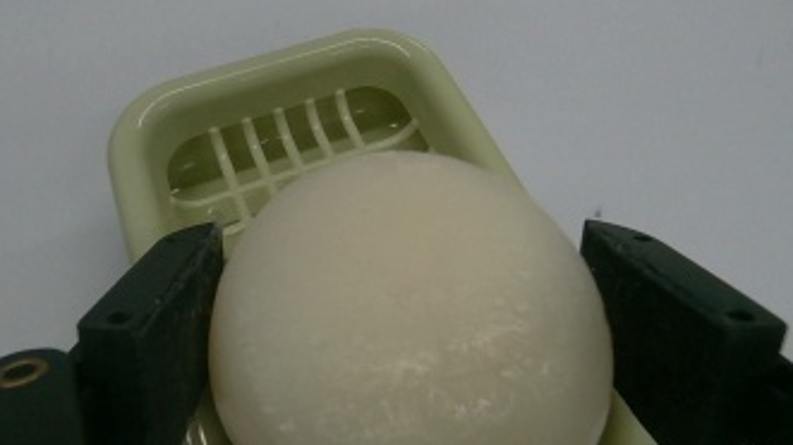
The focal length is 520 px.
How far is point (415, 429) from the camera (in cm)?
6.6
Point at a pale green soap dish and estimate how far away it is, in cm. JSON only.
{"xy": [233, 127], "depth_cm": 13.6}
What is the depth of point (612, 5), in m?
0.190
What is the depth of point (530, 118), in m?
0.166
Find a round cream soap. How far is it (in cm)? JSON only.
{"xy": [413, 348], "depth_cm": 7.0}
